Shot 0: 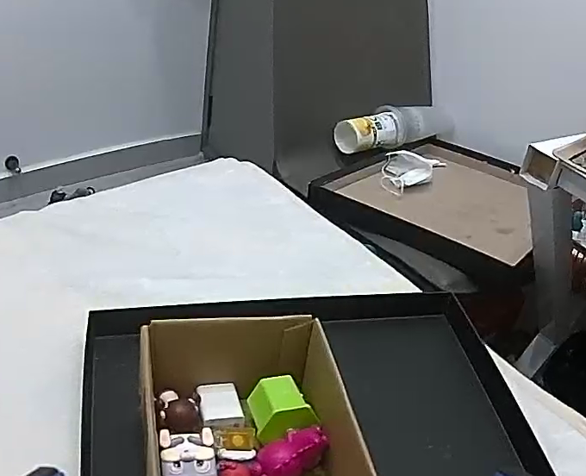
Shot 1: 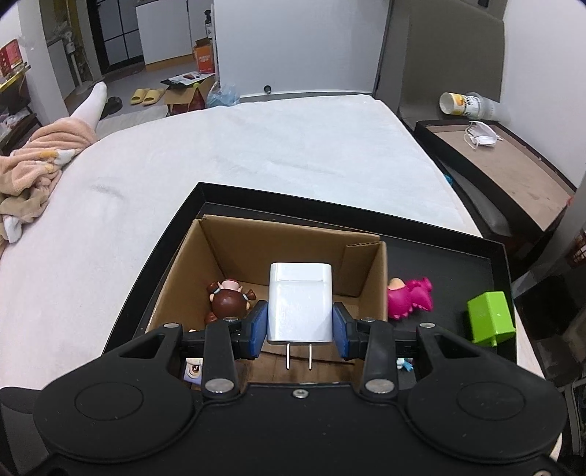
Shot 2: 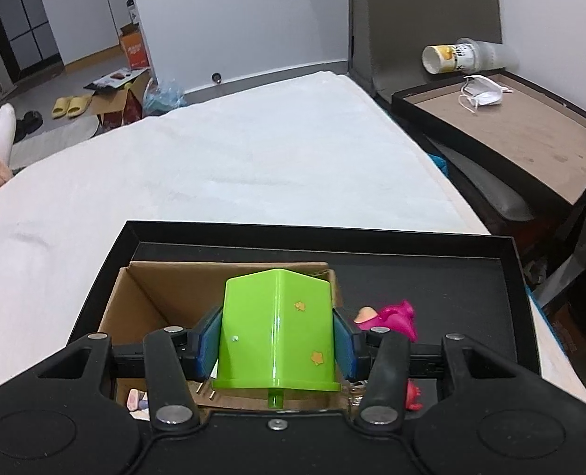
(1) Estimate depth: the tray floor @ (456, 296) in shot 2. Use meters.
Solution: 0.304 m.
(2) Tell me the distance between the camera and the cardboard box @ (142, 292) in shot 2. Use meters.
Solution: 0.253 m.
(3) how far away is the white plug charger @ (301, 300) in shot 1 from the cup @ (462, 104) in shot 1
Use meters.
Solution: 0.715 m.
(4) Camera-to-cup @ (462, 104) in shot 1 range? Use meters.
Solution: 0.559 m.
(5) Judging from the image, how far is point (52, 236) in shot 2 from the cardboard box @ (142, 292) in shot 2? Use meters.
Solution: 0.262 m.
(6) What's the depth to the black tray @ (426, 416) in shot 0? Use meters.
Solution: 0.607 m.
